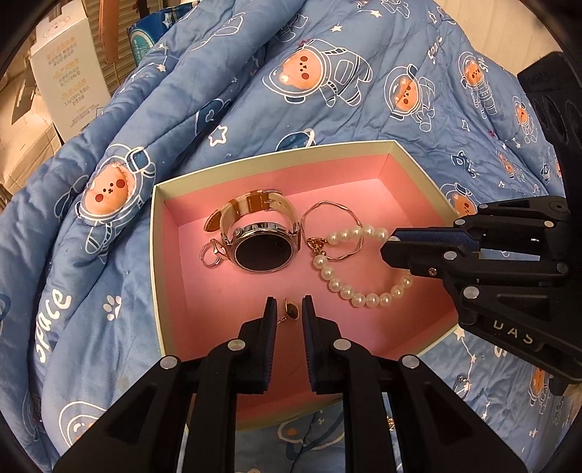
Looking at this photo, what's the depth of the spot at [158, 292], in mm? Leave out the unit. 94
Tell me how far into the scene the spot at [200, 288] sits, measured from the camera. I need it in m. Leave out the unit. 0.143
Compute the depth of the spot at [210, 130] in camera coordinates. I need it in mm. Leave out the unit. 182
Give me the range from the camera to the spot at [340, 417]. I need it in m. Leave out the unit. 0.105
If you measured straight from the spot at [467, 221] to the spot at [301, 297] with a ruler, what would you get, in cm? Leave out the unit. 11.8
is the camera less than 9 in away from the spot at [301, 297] Yes
